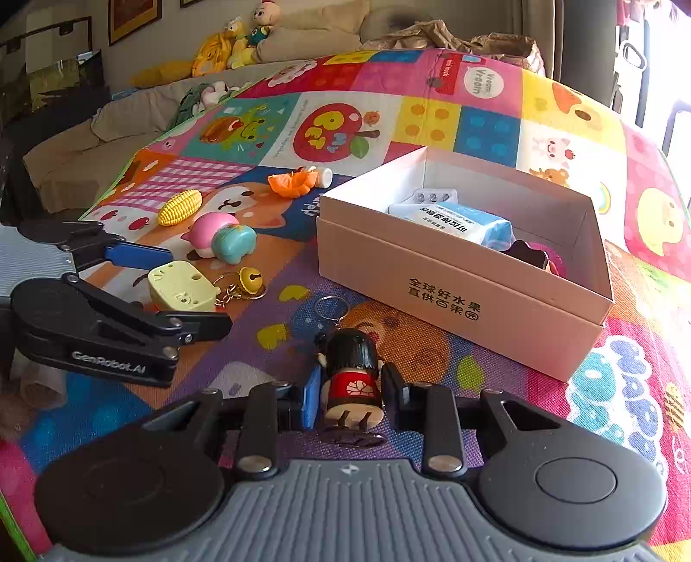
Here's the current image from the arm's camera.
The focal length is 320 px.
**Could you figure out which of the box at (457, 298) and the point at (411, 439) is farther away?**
box at (457, 298)

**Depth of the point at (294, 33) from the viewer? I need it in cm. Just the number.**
102.5

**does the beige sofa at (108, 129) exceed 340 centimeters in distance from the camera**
Nope

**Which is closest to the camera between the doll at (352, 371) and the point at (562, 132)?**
doll at (352, 371)

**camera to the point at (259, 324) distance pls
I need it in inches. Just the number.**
8.5

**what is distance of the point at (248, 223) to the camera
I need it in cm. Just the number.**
33.1

